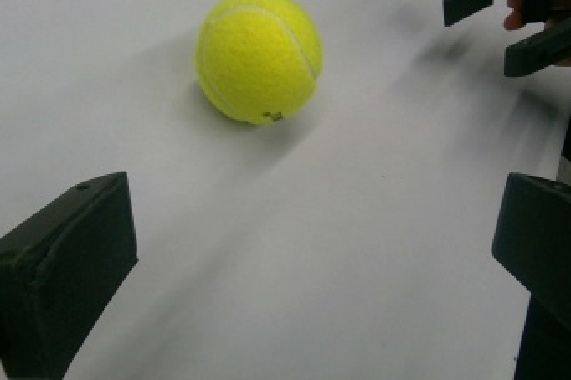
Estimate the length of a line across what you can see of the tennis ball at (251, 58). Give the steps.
Physical size ≈ 6.1 cm
Endpoints: (195, 58), (320, 58)
Size in the image = 320 - 195 = 125 px
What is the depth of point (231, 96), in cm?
17.1
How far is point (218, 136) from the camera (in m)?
0.200
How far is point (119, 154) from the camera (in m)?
0.176
